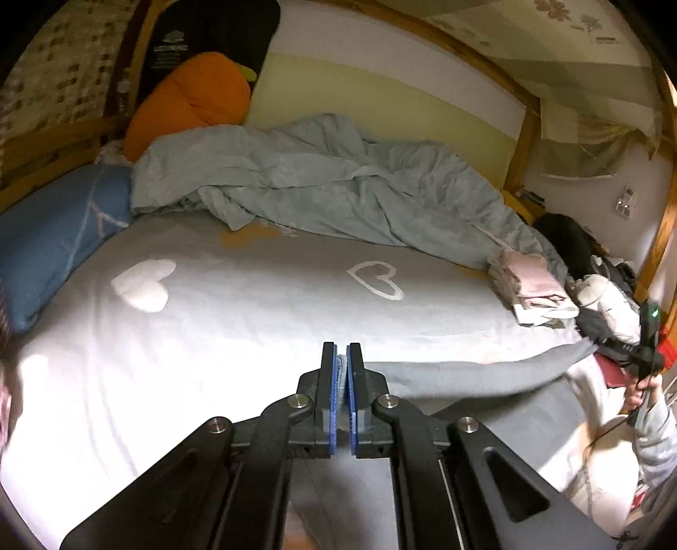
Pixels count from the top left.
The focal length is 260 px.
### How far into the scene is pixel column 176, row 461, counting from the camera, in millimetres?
Pixel column 176, row 461 sits about 44 millimetres away.

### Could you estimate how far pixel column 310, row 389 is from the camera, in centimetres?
8.5 centimetres or so.

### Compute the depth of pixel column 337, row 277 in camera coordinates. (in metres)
0.482 metres.

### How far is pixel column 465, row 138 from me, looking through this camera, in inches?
Somewhere near 42.8 inches.

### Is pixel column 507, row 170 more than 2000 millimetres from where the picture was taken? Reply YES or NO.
NO.

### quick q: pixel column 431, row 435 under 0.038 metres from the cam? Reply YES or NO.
NO.

